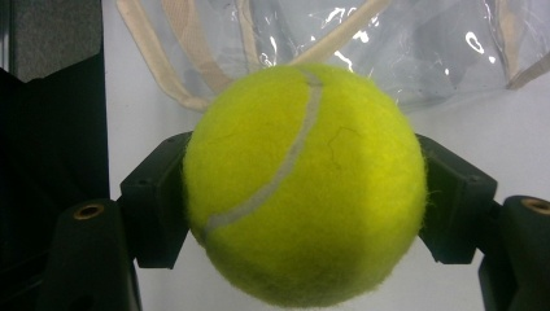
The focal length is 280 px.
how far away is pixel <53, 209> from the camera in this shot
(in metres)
It's roughly 0.378 metres from the lens.
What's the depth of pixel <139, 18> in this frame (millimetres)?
Depth: 130 millimetres.
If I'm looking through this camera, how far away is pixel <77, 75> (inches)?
Depth: 15.9 inches.
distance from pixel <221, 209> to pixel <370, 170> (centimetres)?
That's roughly 3.8 centimetres.
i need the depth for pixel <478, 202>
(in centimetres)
The depth is 7.3 centimetres.
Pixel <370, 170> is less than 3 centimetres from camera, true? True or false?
false
